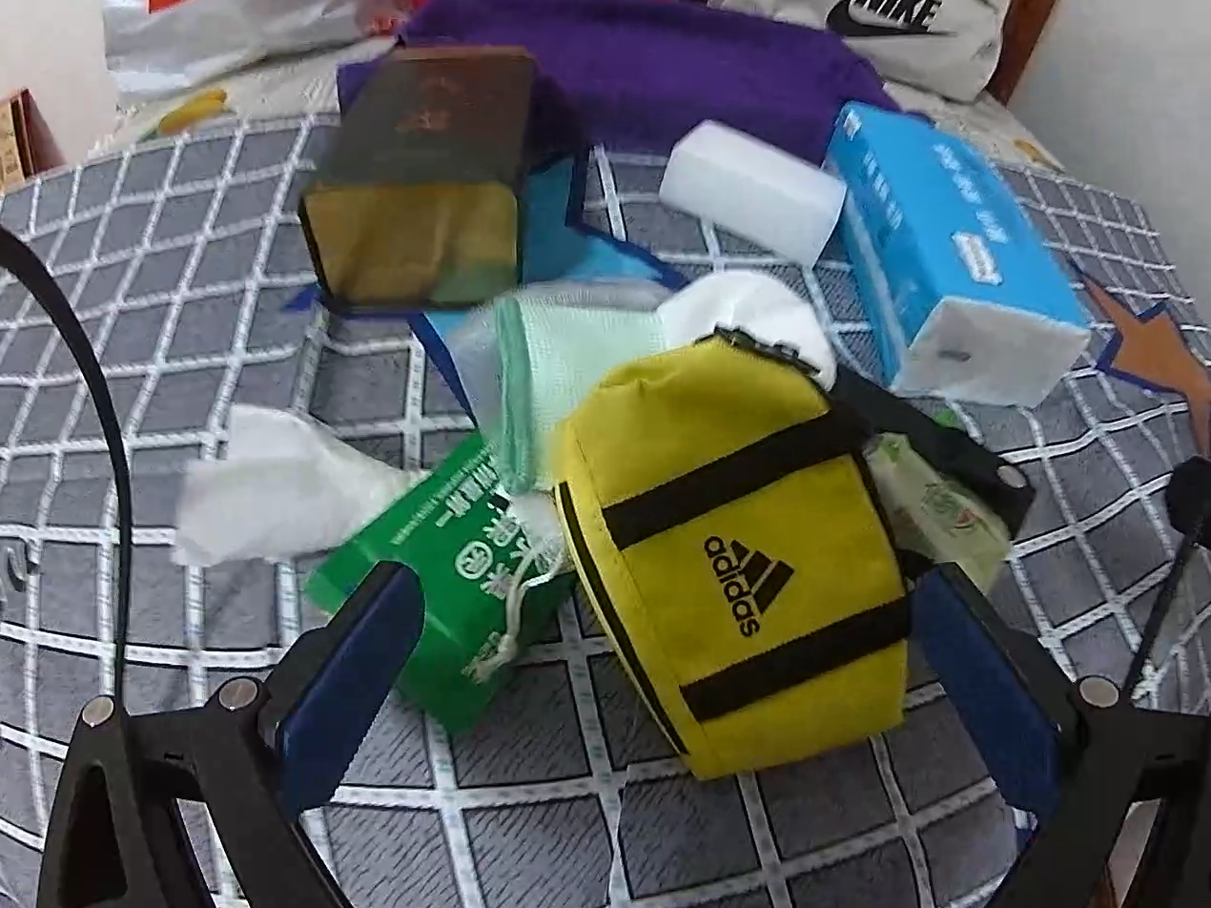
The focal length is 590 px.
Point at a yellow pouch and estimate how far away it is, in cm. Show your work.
Position in the image: (724, 523)
Opposite edges: (590, 600), (880, 508)
Apparent size = √((880 - 590)² + (600 - 508)²) = 304 px
Actual size ≈ 7.4 cm
Distance = focal length × actual size / apparent size = 590 × 7.4 / 304 = 14.4 cm
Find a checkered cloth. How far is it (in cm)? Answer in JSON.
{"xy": [548, 841], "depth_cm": 11.7}
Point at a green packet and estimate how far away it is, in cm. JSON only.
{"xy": [469, 553], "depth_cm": 14.6}
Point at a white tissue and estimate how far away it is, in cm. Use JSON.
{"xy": [289, 493], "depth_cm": 13.2}
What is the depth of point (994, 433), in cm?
22.6
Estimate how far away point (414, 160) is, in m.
0.170
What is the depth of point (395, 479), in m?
0.150
